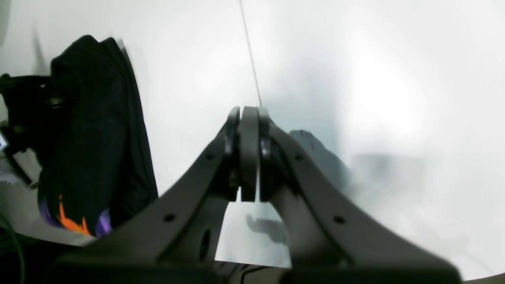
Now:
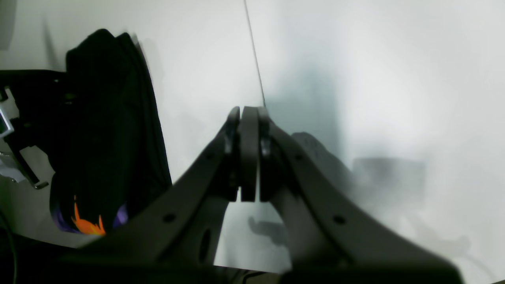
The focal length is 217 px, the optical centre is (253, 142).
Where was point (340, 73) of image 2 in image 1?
[335, 72]
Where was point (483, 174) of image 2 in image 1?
[479, 168]
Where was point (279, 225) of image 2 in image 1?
[278, 222]
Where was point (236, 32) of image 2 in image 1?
[231, 34]
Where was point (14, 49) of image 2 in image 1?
[6, 54]
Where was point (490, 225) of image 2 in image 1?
[487, 219]
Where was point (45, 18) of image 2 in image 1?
[37, 22]
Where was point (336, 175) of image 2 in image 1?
[334, 173]
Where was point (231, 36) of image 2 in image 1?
[226, 38]
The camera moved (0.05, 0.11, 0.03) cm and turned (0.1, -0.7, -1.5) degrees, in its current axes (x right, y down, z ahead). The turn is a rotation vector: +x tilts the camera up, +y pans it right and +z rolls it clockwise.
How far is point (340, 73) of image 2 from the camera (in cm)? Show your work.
Match in image 1: (335, 72)
Lens distortion: small
Corrected for the turn = (335, 72) rotated by (-0.1, 0.7, 1.5) degrees = (340, 74)
Disparity in y = 74 - 73 = 1 px, too small to triangulate
Estimated depth ≈ 16.0 cm
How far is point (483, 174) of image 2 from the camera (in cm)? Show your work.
Match in image 1: (479, 168)
Lens distortion: too large to triangulate
Estimated depth ≈ 13.5 cm
